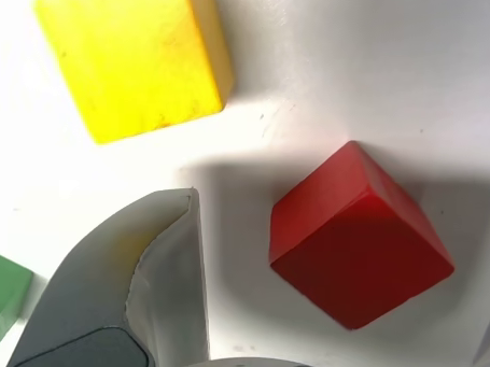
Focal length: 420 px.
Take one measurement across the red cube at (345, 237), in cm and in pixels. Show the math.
Physical span ≈ 5.5 cm
Opposite edges: (299, 183), (402, 303)
Span in pixels = √((402 - 299)² + (303 - 183)²) = 158 px
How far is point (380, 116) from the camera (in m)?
0.143
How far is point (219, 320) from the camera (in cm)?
20.8
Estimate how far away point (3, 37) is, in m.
0.152
